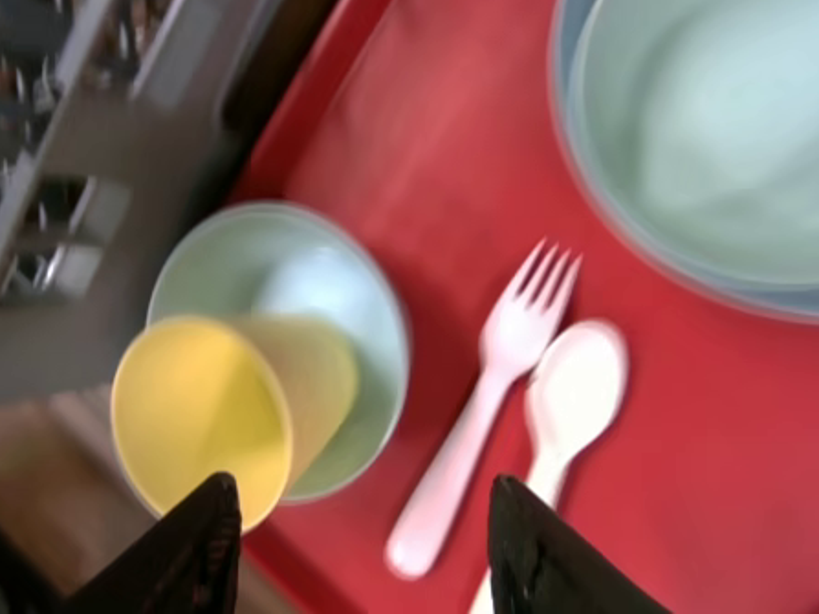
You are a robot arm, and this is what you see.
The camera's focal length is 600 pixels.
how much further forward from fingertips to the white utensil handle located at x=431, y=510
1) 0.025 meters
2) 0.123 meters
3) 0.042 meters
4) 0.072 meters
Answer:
2) 0.123 meters
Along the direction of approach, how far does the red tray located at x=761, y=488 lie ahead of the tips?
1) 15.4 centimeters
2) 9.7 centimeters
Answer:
2) 9.7 centimeters
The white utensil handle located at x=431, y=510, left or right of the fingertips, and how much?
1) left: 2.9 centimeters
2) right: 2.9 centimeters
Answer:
2) right: 2.9 centimeters
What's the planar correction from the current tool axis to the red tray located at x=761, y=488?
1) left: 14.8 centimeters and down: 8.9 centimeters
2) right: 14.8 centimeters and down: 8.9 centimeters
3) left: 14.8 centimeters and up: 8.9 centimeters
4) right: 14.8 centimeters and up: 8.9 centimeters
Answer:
2) right: 14.8 centimeters and down: 8.9 centimeters
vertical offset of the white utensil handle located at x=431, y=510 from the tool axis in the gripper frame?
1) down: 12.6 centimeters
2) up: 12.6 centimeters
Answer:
1) down: 12.6 centimeters
